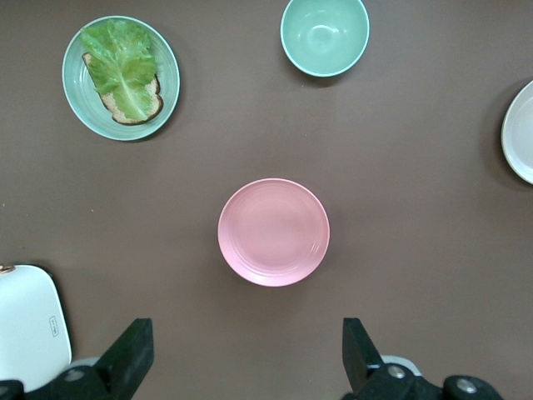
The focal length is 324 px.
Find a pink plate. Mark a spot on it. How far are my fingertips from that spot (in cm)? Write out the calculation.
Where the fingertips would meet: at (248, 325), depth ≈ 16.4 cm
Pink plate: at (275, 232), depth ≈ 59.5 cm
Ahead = object depth − fingertip depth = 59.5 − 16.4 = 43.1 cm
Right of the fingertips ≈ 2.2 cm
Down from the fingertips ≈ -1.0 cm
Straight-line distance = √(ahead² + right² + down²) = √(43.1² + 2.2² + (-1.0)²) = 43.2 cm
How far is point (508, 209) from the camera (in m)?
0.57
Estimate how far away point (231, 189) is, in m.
0.59
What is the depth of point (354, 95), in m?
0.55
